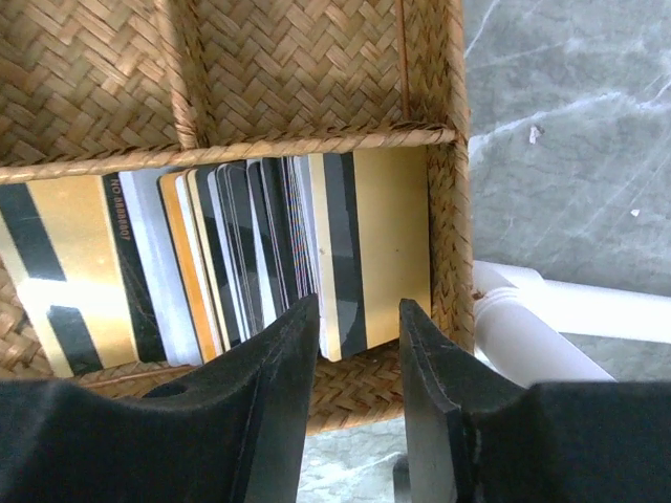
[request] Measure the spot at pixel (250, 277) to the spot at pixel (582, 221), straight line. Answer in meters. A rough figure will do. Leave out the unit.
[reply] 0.17
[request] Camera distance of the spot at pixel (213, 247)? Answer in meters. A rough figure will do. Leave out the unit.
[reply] 0.18
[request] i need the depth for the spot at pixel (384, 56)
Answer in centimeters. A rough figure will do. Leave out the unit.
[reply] 19
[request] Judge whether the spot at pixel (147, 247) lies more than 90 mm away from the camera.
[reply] yes
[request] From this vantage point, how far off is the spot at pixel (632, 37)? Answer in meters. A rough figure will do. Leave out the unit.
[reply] 0.20
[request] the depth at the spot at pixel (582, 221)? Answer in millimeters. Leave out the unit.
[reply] 225
